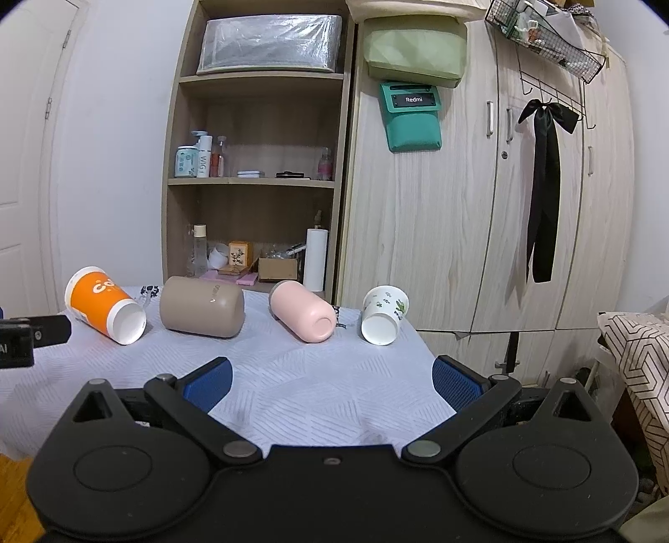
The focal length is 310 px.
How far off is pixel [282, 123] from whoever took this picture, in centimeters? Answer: Close to 94.0cm.
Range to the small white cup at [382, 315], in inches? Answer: Its depth is about 16.3in.
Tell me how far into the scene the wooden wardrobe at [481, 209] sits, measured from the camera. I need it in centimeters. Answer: Its depth is about 71.8cm.
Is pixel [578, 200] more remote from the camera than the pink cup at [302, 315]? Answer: yes
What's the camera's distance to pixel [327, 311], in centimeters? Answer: Approximately 40.1cm.
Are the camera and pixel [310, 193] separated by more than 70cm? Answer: yes
